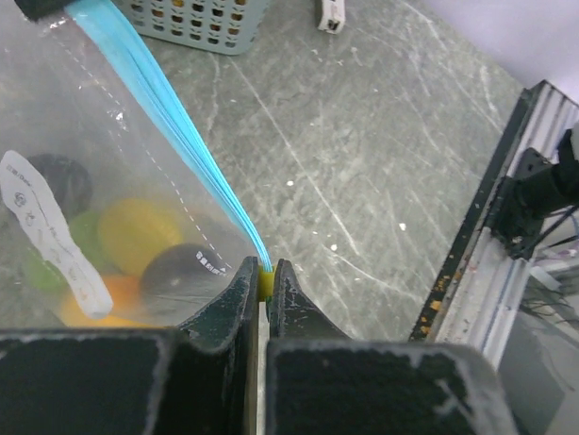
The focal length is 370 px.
point x=320, y=72 z distance from camera: 539 millimeters
point x=368, y=58 camera range: 581 millimeters
viewer distance to point x=486, y=262: 511 millimeters
sensor-to-point x=511, y=158 distance: 604 millimeters
point x=556, y=197 depth value: 506 millimeters
Distance (point x=511, y=158, point x=486, y=262): 205 millimeters
point x=207, y=35 depth: 453 millimeters
